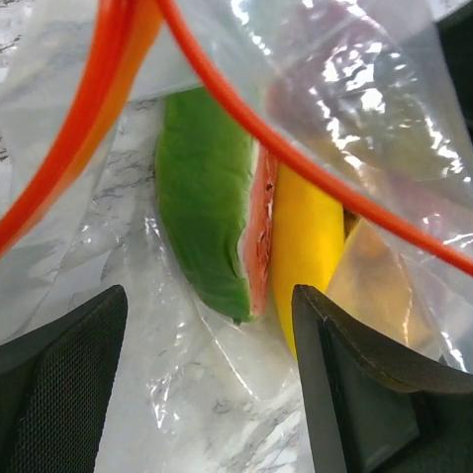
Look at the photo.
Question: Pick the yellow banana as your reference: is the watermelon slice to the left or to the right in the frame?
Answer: left

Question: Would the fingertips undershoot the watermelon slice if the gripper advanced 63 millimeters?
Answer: no

